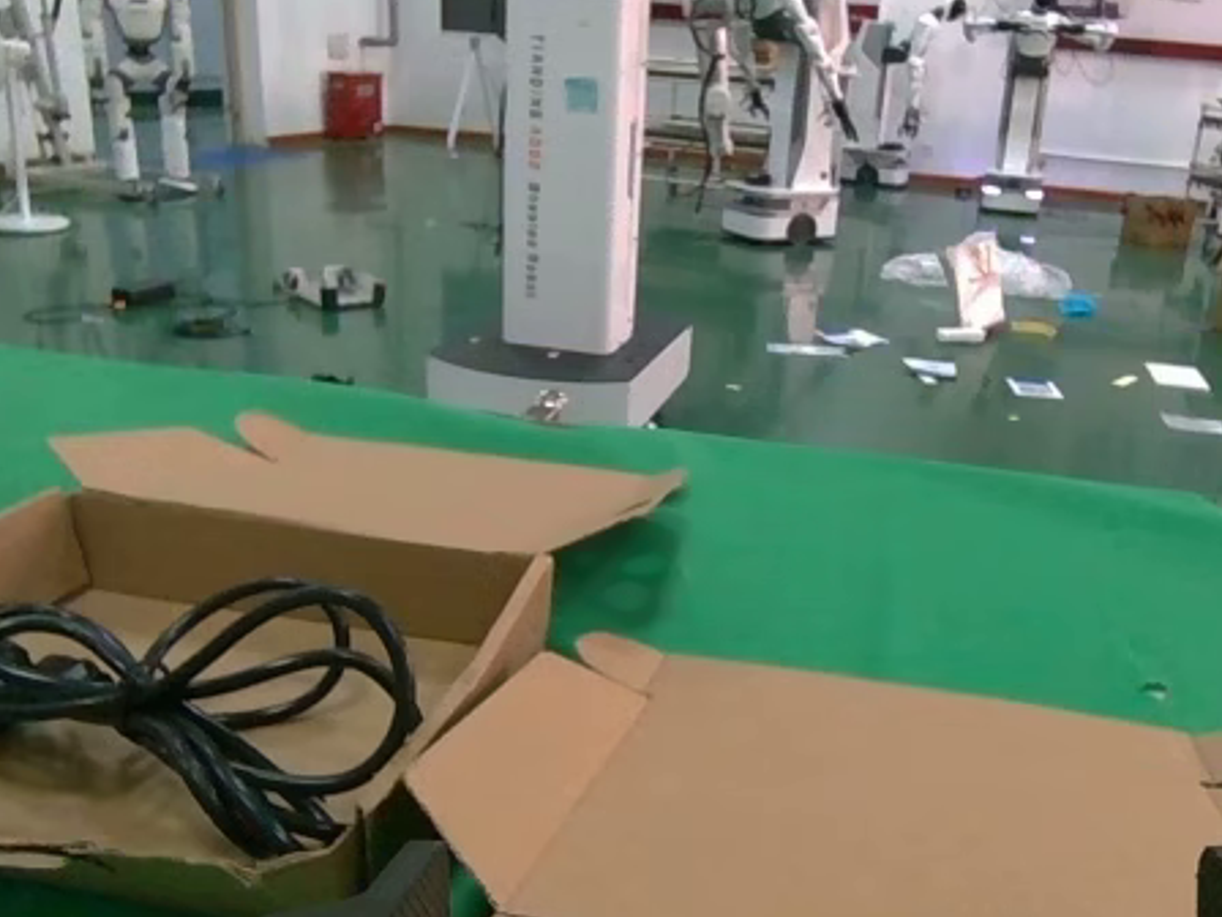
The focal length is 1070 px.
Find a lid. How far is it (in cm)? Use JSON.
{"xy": [383, 489], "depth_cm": 63.4}
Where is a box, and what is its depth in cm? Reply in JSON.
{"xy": [181, 514], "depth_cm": 51.3}
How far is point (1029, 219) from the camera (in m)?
6.486
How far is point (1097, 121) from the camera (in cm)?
657.4
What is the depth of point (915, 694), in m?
0.484
